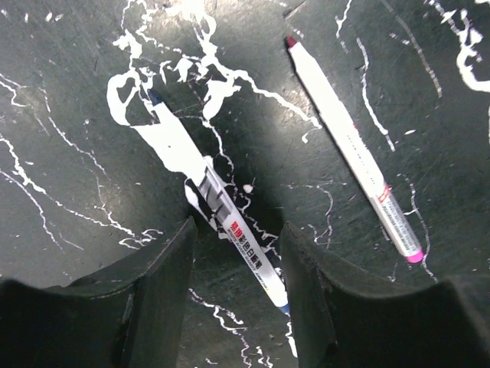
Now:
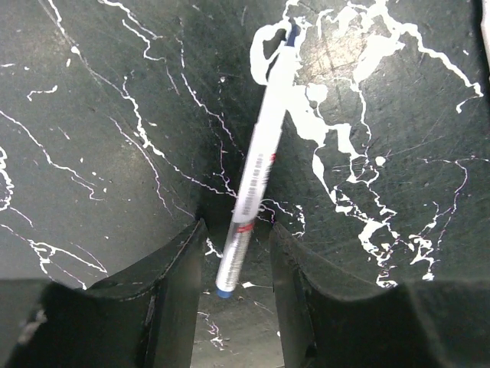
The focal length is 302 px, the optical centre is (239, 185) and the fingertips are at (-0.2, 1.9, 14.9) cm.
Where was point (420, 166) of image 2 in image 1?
[286, 192]
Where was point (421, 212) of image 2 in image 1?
[301, 235]
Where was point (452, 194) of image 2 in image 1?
[324, 216]
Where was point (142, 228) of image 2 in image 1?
[35, 263]
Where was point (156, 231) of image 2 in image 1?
[49, 266]
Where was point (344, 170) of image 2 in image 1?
[216, 198]
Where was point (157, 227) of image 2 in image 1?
[49, 262]
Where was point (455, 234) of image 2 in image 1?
[339, 255]
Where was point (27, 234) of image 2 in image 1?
out of view
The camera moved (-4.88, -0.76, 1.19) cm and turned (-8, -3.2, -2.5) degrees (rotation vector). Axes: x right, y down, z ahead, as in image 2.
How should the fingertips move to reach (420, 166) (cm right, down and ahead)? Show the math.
Match in image 1: (286, 192)
Lens distortion: small
With the camera's turn undone = (286, 192) rotated by (8, 3.2, 2.5) degrees = (304, 152)
Shift in x = 304 − 420 = -116 px
Pixels from centre = 304 − 239 = 65 px
Depth = (focal length × move right − pixels from centre × move ahead) ÷ shift = (302 × (-4.88) − 65 × 1.19) ÷ (-116) = (-1473.76 − 77.35) ÷ (-116) = -1551.11 ÷ (-116) = 13.4 cm
Right of the camera = (x − centre x) × depth ÷ focal length = (420 − 239) × 13.4 ÷ 302 = 8.0 cm
Down from the camera = (y − centre y) × depth ÷ focal length = (166 − 185) × 13.4 ÷ 302 = -0.8 cm
Offset = (right, down, depth) − fingertips = (8.0, -0.8, 13.4) − (-0.2, 1.9, 14.9) = (8.2, -2.7, -1.5) cm
Is that point where the fingertips would close? no
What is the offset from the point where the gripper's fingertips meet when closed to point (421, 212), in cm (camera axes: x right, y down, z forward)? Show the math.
Match in image 1: (301, 235)
Lens distortion: small
With the camera's turn undone = (301, 235) rotated by (8, 3.2, 2.5) degrees = (316, 196)
Shift in x = 316 − 421 = -105 px
Pixels from centre = 316 − 239 = 77 px
Depth = (focal length × move right − pixels from centre × move ahead) ÷ shift = (302 × (-4.88) − 77 × 1.19) ÷ (-105) = (-1473.76 − 91.63) ÷ (-105) = -1565.39 ÷ (-105) = 14.9 cm
Right of the camera = (x − centre x) × depth ÷ focal length = (421 − 239) × 14.9 ÷ 302 = 9.0 cm
Down from the camera = (y − centre y) × depth ÷ focal length = (212 − 185) × 14.9 ÷ 302 = 1.3 cm
Offset = (right, down, depth) − fingertips = (9.0, 1.3, 14.9) − (-0.2, 1.9, 14.9) = (9.2, -0.6, 0.0) cm
Is that point where the fingertips would close? no
